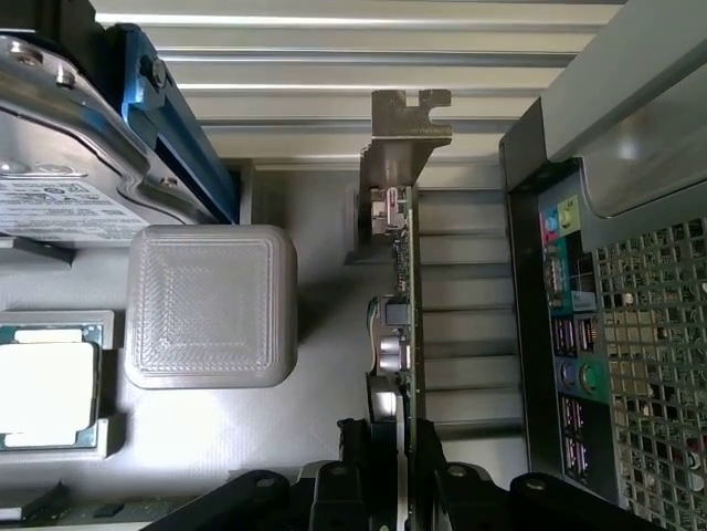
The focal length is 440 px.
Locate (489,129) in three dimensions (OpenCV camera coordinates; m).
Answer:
(0.075, -0.077, 0.238)

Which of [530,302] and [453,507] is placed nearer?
[453,507]

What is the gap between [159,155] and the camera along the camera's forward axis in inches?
4.38

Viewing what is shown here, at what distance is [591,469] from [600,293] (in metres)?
0.07

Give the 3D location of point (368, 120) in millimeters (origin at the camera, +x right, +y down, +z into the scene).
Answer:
(9, -82, 236)

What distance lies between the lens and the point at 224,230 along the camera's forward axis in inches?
2.98

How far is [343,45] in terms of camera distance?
241 millimetres

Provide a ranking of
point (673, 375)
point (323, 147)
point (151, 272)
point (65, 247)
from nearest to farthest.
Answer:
1. point (151, 272)
2. point (673, 375)
3. point (65, 247)
4. point (323, 147)

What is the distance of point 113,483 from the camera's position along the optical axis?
19.8cm

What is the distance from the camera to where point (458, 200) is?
9.12 inches

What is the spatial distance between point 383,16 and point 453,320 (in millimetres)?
175

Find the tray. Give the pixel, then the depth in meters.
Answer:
[320,220], 0.221 meters

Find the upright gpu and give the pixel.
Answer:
(404, 278)

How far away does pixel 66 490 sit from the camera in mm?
196

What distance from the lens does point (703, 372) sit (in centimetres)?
12.5

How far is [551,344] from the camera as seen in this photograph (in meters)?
0.20

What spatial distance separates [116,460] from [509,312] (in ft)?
0.67

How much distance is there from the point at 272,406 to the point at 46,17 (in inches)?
6.82

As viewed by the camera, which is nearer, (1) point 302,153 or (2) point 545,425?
(2) point 545,425
